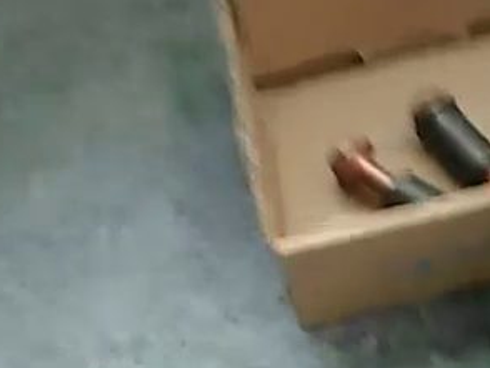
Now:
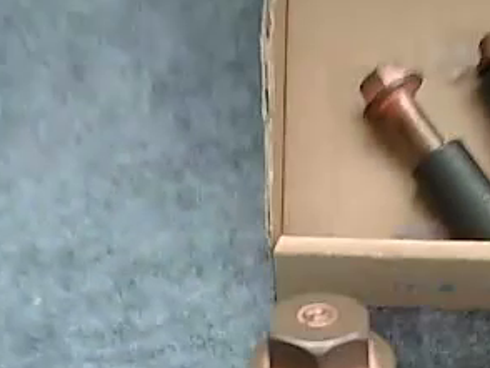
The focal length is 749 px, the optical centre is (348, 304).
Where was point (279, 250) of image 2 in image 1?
[282, 254]
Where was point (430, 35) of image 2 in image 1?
[377, 126]
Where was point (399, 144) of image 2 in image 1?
[367, 194]
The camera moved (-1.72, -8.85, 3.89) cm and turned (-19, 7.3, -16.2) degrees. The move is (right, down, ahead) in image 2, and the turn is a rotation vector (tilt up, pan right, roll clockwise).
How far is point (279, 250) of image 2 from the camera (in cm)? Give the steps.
Same point in image 1: (282, 254)
Lens distortion: small
Without the rotation = (282, 254) rotated by (19, -7.3, 16.2) degrees = (231, -45)
Shift in y = -45 - 250 = -295 px
Pixels from centre = -45 - 304 = -349 px
Depth = (focal length · move down - pixels from centre · move ahead) / shift = (749 · (-8.85) - (-349) · 3.89) / (-295) = (-6628.65 - (-1357.61)) / (-295) = -5271.04 / (-295) = 17.9 cm
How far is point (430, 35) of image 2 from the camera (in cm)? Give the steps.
Same point in image 1: (377, 126)
Lens distortion: small
Without the rotation = (377, 126) rotated by (19, -7.3, 16.2) degrees = (374, -163)
Shift in y = -163 - 35 = -198 px
Pixels from centre = -163 - 304 = -467 px
Depth = (focal length · move down - pixels from centre · move ahead) / shift = (749 · (-8.85) - (-467) · 3.89) / (-198) = (-6628.65 - (-1816.63)) / (-198) = -4812.02 / (-198) = 24.3 cm
